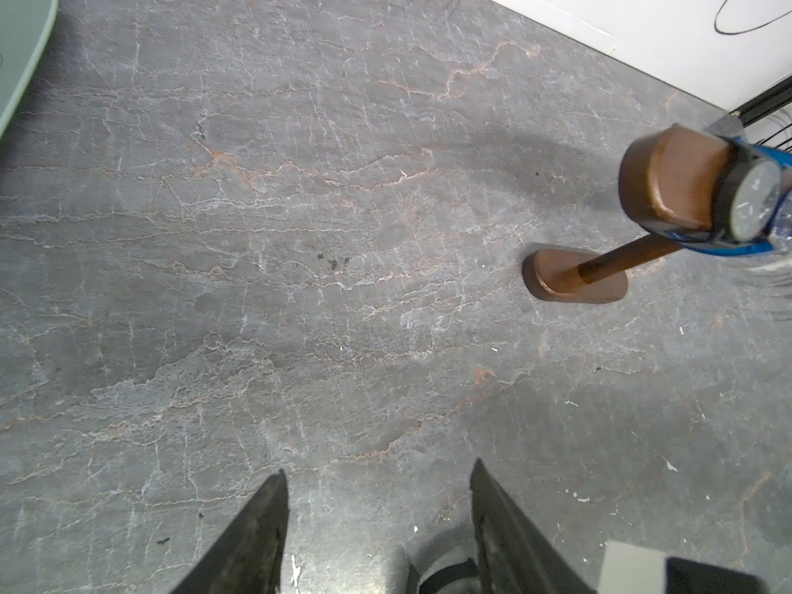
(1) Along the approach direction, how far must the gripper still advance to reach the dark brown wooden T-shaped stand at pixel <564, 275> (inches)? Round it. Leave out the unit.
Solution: 9
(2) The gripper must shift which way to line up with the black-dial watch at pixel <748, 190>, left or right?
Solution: right
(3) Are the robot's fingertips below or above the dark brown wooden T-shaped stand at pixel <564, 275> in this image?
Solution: below
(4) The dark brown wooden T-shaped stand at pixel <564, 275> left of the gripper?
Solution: no
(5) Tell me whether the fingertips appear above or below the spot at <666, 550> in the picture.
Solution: above
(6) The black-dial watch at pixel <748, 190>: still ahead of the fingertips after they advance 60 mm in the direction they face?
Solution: yes
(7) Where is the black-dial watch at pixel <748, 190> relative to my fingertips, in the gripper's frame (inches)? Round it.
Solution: 8 right, then 2 up, then 5 forward
